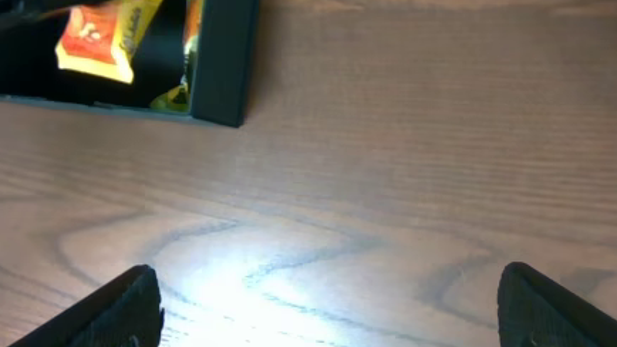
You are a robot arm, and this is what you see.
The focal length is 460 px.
<question>Side of the container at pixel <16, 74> with respect to the end effector: left or right?</question>
<answer>left</answer>
<question>Determine the axial distance between the fingertips and the packet at pixel <107, 26>. Report lengths in cm. Round it.</question>
<answer>25 centimetres</answer>
<question>How far to the side of the end effector does the packet at pixel <107, 26> lie? Report lengths in cm. Round it.</question>
<answer>left: 15 centimetres</answer>
